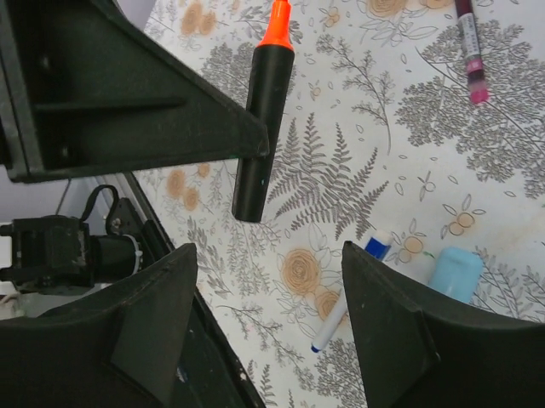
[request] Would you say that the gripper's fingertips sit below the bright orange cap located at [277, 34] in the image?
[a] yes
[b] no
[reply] [a]
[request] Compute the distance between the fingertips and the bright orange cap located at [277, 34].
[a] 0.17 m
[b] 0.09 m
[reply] [b]
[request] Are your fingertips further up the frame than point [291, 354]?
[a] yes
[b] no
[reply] [a]
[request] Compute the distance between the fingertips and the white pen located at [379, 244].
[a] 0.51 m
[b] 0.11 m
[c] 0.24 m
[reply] [b]
